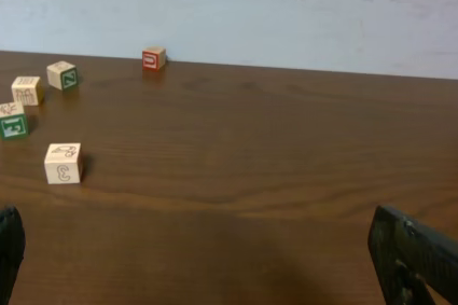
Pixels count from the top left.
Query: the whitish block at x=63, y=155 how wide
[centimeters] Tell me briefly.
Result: Probably around 3.3 cm.
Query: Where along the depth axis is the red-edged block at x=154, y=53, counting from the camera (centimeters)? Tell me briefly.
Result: 56.0 cm or so.
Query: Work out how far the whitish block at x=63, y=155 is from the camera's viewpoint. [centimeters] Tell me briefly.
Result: The whitish block at x=63, y=155 sits about 33.4 cm away.
